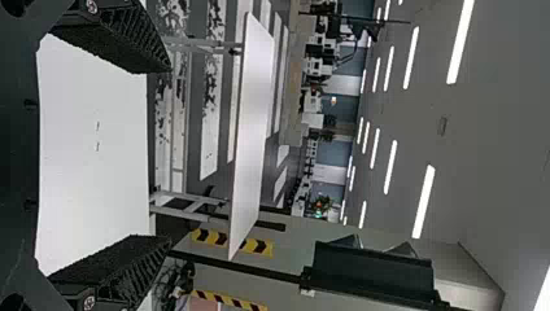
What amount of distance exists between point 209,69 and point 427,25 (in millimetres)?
4623

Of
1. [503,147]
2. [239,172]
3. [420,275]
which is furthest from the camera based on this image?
[503,147]

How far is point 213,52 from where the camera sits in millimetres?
1695

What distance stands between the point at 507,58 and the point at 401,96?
142.93 inches

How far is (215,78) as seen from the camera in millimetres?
2741

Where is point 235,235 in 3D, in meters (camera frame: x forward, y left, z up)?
(1.468, 0.207, -0.424)

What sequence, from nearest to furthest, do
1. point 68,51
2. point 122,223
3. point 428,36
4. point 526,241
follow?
point 68,51 < point 122,223 < point 526,241 < point 428,36

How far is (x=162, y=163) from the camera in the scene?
2039 millimetres

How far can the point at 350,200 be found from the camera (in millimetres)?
10594

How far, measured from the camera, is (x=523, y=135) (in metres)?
2.29

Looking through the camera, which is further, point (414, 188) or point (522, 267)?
point (414, 188)

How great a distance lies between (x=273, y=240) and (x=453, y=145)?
255.1cm

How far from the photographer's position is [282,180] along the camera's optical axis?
323.47 inches

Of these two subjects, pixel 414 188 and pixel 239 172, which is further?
pixel 414 188

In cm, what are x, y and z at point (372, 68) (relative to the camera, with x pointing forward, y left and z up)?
(1006.5, -350.7, 310.2)

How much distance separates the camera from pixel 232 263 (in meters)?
1.77

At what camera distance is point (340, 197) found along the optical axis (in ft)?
41.31

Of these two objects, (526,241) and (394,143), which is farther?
(394,143)

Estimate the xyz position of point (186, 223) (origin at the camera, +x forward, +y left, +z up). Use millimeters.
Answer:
(2529, 801, -626)

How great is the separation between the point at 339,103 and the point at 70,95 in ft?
40.37

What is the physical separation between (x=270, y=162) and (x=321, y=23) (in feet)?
15.67

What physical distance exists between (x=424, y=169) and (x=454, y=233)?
1355 mm

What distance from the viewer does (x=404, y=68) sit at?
6.34m
